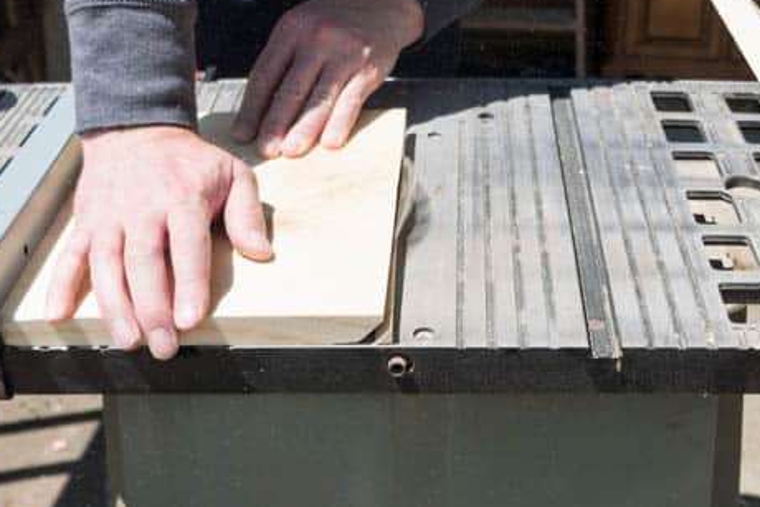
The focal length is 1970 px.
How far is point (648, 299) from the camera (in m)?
1.06
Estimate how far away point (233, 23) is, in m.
1.54
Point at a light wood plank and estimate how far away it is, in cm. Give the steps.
Position in the image: (301, 268)
Endpoints: (4, 341), (394, 208)
Size in the image = sqrt((394 - 4)^2 + (341 - 208)^2) = 412 px
Actual size ≈ 22.3 cm
Distance from the camera = focal length * actual size / size in the image = 1970 * 22.3 / 412 = 106.6 cm
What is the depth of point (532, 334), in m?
1.03
